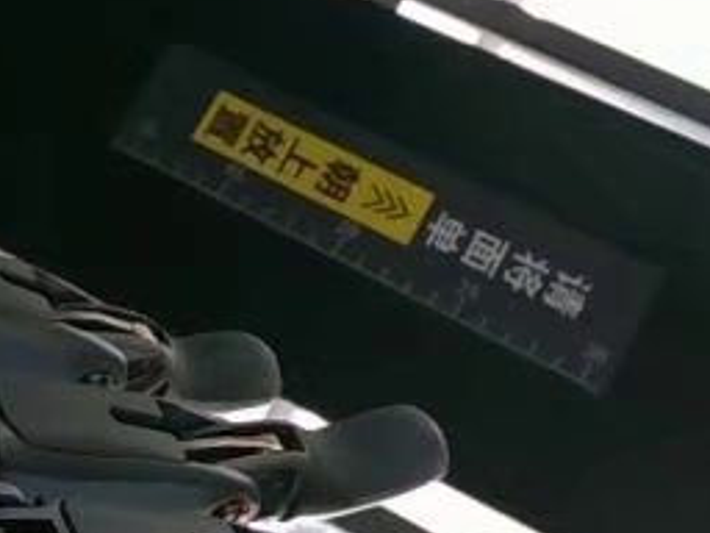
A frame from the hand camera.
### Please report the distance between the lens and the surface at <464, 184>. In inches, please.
16.9

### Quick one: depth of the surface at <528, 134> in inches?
16.9

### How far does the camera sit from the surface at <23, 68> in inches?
17.6

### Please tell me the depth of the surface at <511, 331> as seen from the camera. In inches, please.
16.3

